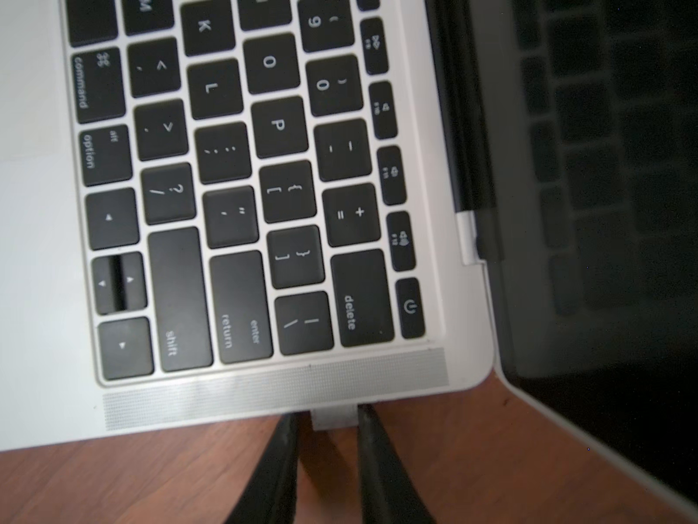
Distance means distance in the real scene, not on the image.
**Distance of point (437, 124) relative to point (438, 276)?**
4.4 centimeters

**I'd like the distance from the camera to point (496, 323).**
9.4 centimeters

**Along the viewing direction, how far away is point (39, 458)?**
9.3 centimeters

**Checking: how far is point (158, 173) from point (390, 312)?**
8.4 centimeters

